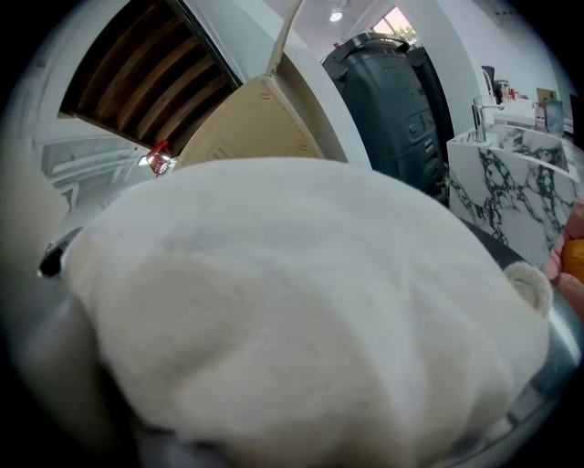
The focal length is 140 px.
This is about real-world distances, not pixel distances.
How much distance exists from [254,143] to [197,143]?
0.379ft

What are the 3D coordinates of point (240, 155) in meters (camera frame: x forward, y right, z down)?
(0.244, -0.108, -0.151)

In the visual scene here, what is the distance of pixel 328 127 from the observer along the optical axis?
429mm

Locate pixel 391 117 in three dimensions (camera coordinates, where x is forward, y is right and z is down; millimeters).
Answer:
(435, 433, -512)

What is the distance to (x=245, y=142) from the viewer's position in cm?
23.2

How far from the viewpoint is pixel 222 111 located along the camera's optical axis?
18.7 cm

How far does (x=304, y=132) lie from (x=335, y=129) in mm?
271

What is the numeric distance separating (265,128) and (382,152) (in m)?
0.641

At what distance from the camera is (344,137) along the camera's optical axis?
434 mm

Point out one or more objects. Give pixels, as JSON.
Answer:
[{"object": "bag", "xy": [300, 301]}]

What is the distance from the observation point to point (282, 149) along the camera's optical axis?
0.254 metres

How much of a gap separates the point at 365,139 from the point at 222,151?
2.345ft

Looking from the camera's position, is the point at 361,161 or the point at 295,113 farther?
the point at 361,161

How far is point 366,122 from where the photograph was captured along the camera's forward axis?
0.524 m

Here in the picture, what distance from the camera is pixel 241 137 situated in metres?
0.224

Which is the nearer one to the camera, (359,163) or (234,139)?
(234,139)

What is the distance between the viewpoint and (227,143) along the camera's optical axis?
226 mm
